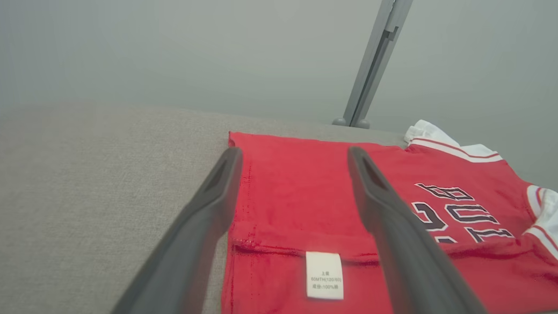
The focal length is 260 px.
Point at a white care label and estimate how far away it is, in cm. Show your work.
Position in the image: (324, 268)
Edge pixels: (307, 276), (342, 274)
Span in the image = √((342 − 307)² + (276 − 274)²) = 35 px
True span ≈ 2.6 cm
Distance from the camera = focal length × true span / span in the image = 260 × 2.6 / 35 = 19.3 cm
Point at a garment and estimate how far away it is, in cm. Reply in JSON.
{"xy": [527, 248], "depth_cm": 23.2}
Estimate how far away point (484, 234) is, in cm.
26.5
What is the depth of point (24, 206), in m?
0.201
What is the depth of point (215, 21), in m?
0.569
